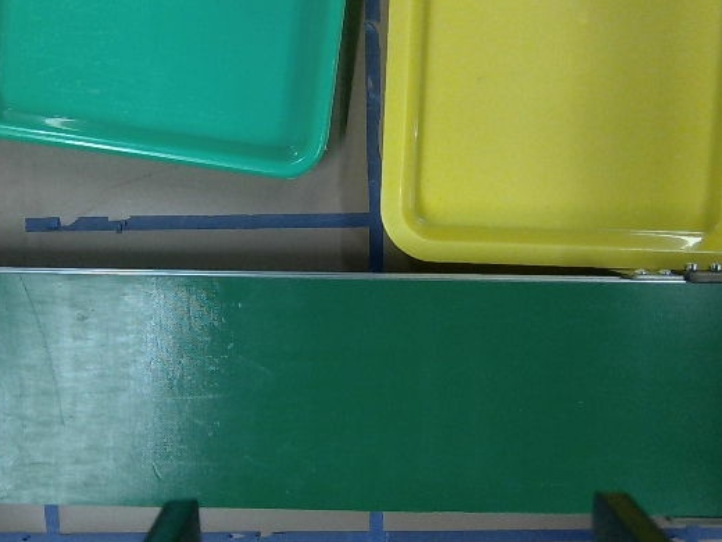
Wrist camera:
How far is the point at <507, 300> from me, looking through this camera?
Roughly 39.3 cm.
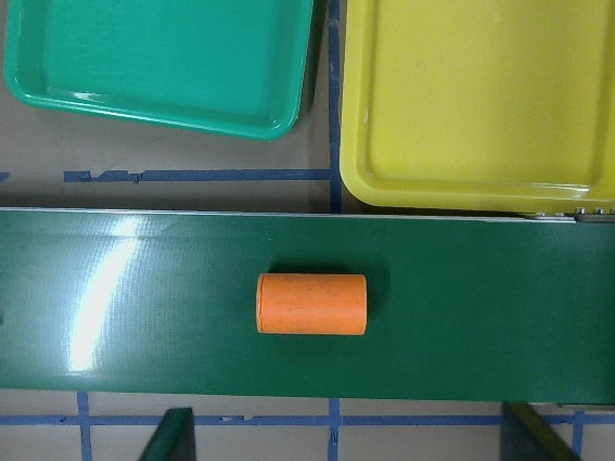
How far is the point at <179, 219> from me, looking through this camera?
Roughly 39.5 cm.
